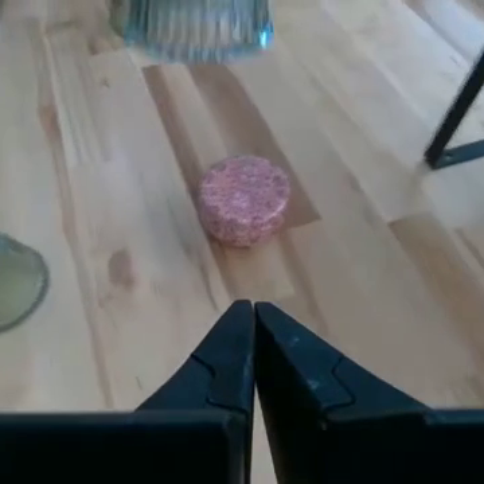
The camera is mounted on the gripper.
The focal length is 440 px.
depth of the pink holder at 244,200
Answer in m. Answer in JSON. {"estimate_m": 0.293}
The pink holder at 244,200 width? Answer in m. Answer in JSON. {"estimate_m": 0.060}
